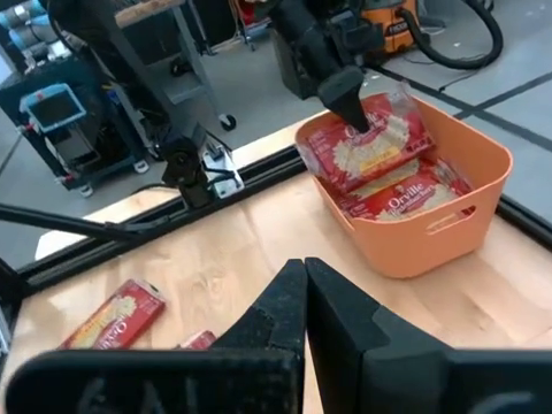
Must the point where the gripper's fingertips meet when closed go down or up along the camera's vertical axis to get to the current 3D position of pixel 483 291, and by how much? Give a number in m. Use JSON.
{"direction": "down", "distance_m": 0.076}

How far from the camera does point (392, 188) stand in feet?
1.740

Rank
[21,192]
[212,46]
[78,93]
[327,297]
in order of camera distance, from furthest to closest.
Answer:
[212,46], [21,192], [78,93], [327,297]

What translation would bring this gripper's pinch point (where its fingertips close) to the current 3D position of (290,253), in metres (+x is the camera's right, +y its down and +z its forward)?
(0.013, 0.049, 0.437)

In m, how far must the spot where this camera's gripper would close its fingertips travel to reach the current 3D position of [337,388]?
0.040

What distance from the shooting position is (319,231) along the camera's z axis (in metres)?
0.565

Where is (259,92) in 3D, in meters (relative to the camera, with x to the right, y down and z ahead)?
(-0.146, -0.986, 3.207)

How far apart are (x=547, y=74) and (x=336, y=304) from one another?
281.1cm

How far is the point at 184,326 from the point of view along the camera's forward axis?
0.497 m

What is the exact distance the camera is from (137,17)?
2.297 m

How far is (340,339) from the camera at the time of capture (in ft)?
0.225

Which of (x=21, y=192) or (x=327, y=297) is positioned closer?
(x=327, y=297)

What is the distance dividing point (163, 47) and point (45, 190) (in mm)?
1453

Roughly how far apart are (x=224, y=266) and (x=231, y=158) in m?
0.277

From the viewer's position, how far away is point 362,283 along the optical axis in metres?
0.473

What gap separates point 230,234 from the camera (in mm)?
617

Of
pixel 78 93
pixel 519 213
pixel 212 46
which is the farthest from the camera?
pixel 212 46

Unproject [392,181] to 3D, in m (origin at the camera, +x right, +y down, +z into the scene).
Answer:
(0.167, -0.037, 0.539)

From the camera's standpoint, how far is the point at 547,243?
43.5 centimetres

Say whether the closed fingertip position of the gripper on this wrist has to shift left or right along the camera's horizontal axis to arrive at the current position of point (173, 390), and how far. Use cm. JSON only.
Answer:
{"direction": "left", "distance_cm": 1.7}

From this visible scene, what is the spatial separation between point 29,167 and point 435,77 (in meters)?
3.474

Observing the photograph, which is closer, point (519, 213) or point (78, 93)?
point (519, 213)

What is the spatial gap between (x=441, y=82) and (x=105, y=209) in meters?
2.399

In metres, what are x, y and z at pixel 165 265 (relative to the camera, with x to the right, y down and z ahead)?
(-0.181, 0.095, 0.601)

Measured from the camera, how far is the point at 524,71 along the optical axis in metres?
2.330

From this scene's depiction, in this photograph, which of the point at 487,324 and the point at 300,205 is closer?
the point at 487,324

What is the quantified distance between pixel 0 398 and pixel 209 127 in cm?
255.5
